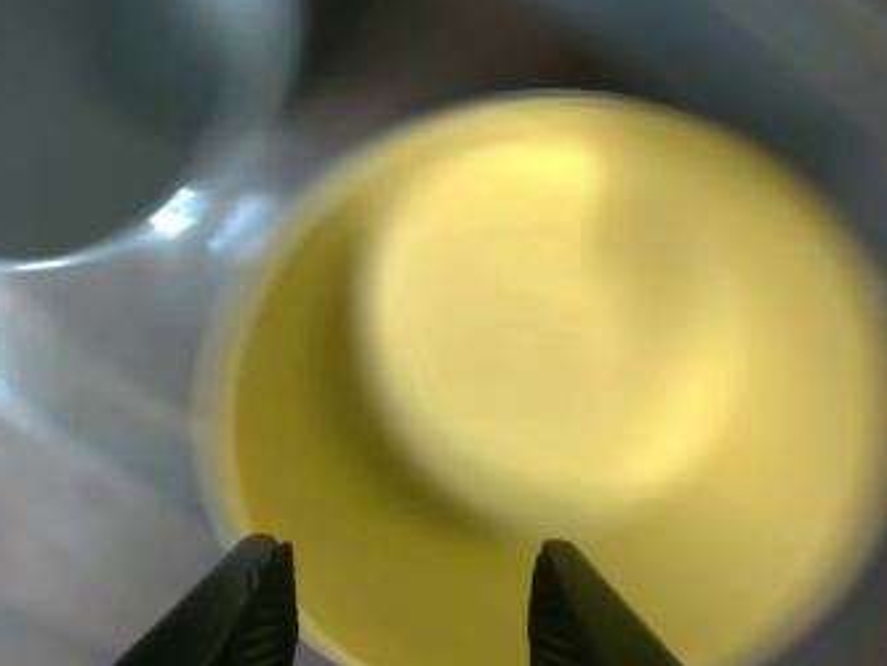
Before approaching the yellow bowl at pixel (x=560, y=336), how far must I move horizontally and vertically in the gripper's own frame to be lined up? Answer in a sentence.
Shift 3.6 centimeters right and 2.1 centimeters down.
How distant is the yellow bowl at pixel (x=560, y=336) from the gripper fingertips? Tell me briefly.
Looks like 11.3 centimeters.
